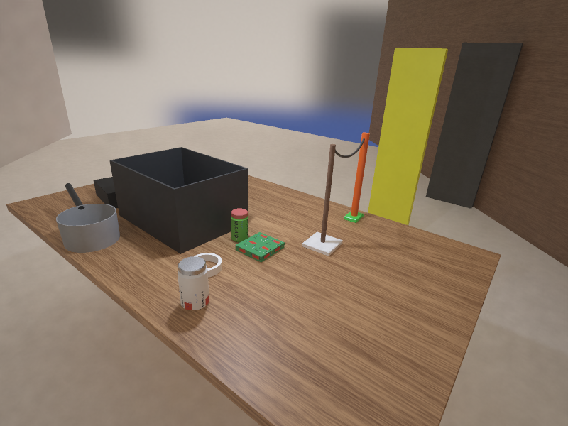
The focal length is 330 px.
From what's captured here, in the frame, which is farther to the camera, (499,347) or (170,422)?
(499,347)

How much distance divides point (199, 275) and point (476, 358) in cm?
140.1

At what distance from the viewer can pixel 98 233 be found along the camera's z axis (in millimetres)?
1041

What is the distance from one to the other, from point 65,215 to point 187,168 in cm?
48.6

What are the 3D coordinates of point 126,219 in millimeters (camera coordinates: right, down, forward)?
(-590, 23, 1254)

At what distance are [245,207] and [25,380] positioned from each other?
1.124 metres

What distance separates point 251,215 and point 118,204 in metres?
0.502

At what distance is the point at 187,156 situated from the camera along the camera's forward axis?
139.2 centimetres

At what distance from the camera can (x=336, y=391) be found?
645mm

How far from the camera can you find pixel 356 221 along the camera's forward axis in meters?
1.317

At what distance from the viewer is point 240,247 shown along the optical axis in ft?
3.532

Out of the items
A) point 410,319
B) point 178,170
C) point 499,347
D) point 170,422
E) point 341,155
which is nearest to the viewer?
point 410,319

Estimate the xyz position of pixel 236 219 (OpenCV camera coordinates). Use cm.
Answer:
(-15.6, 2.2, 110.5)

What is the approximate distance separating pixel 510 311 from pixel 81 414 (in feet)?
6.845

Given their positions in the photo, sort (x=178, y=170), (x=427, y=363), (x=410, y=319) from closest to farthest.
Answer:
1. (x=427, y=363)
2. (x=410, y=319)
3. (x=178, y=170)

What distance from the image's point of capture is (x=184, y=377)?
4.502 feet

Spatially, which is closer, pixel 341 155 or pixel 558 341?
pixel 341 155

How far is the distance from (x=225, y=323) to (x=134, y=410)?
0.765 meters

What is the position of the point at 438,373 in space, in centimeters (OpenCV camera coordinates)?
(32.1, 33.3, 69.4)

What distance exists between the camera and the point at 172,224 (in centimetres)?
104.0

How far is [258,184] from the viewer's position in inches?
65.91

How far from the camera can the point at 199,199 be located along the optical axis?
1053 millimetres

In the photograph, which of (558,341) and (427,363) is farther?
(558,341)
